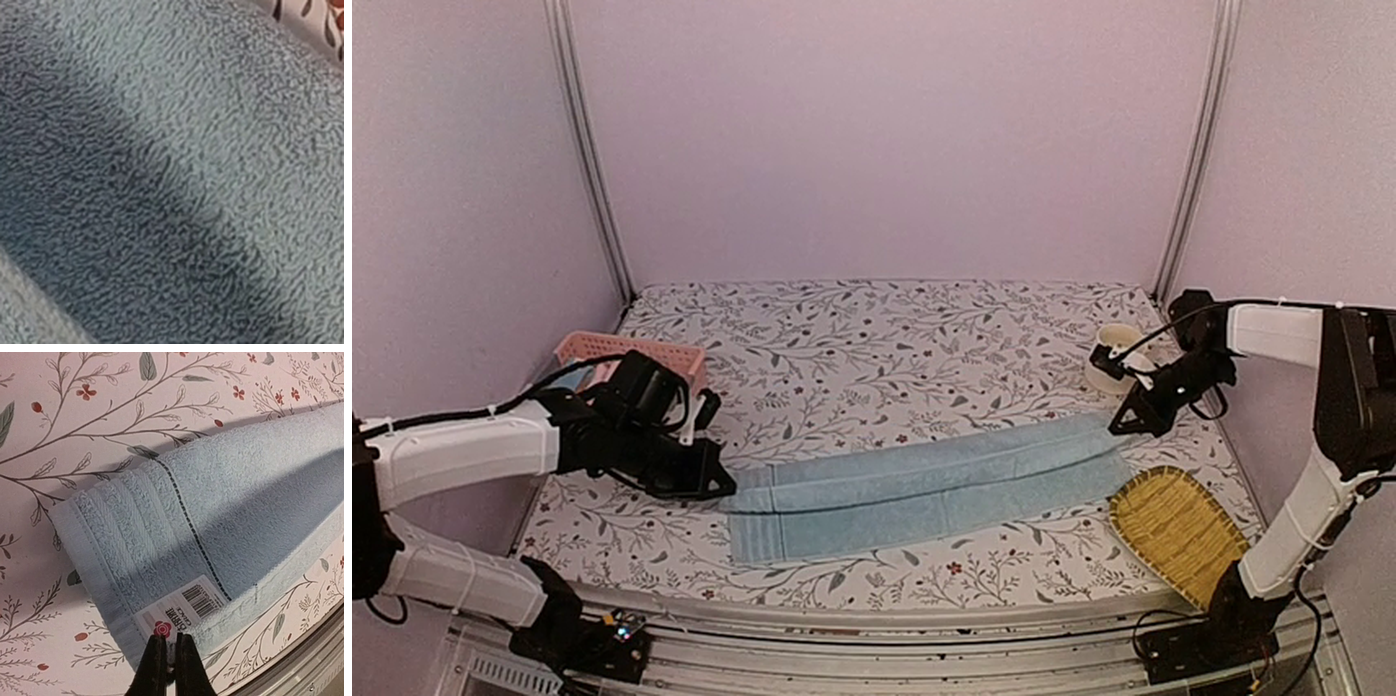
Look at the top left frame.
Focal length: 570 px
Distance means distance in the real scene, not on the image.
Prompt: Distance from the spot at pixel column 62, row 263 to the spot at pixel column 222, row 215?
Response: 5 centimeters.

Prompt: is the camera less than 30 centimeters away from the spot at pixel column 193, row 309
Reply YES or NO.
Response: YES.

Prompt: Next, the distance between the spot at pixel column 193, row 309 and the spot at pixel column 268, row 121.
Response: 5 centimeters.

